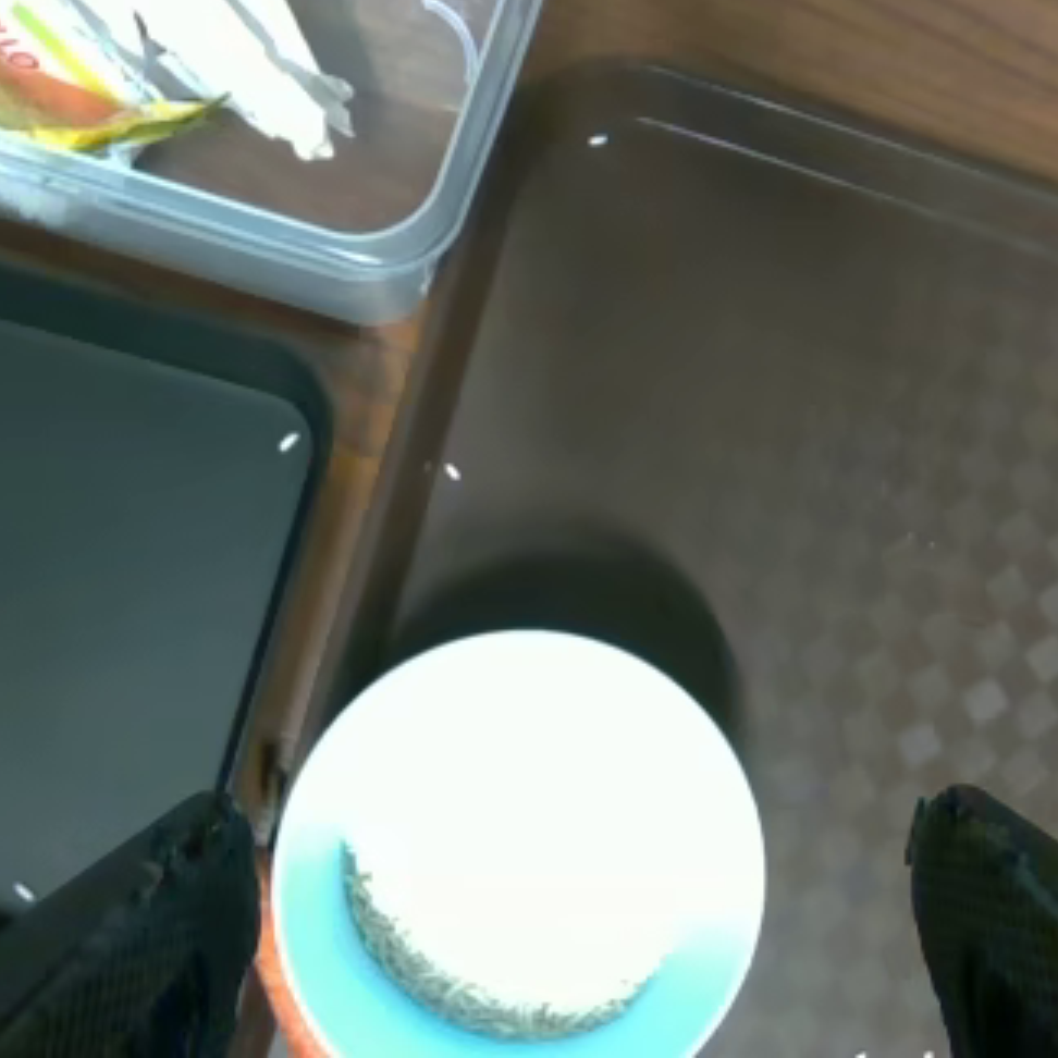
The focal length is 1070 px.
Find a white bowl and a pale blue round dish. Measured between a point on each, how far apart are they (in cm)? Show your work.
White bowl: at (527, 720), depth ≈ 30.0 cm
Pale blue round dish: at (703, 981), depth ≈ 27.3 cm
Gap across the image ≈ 7.7 cm
Depth gap = 30.0 − 27.3 = 2.7 cm
Distance = √(gap across the image² + depth gap²) = √(7.7² + 2.7²) = 8.2 cm
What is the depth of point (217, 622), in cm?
30.1
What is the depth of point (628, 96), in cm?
33.3
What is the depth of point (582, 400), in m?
0.32
